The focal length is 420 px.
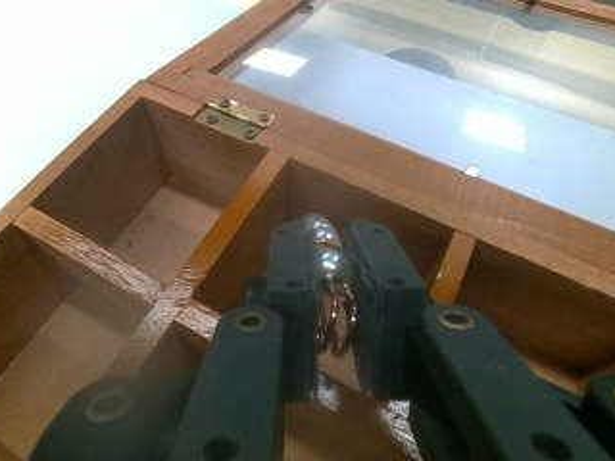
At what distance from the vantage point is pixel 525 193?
19.2 cm

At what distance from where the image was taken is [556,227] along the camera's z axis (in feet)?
0.422

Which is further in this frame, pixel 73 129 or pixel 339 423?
pixel 73 129

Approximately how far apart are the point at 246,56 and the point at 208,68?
2.4cm

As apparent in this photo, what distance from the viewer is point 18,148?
0.201m

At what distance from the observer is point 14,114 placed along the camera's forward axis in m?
0.212

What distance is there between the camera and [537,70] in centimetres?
22.6

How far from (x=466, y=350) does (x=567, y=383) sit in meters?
0.118

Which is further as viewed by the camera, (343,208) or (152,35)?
(152,35)

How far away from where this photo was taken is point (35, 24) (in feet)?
0.817

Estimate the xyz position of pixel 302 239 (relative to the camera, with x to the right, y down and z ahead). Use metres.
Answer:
(-0.001, 0.002, 0.095)

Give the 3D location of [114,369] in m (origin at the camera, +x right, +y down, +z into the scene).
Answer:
(-0.048, 0.035, 0.102)

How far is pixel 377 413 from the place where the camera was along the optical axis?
83 mm

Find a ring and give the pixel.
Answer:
(335, 289)

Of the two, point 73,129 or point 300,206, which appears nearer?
point 300,206

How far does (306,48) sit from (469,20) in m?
0.094

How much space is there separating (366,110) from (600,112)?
0.116 m

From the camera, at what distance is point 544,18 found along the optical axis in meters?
0.234
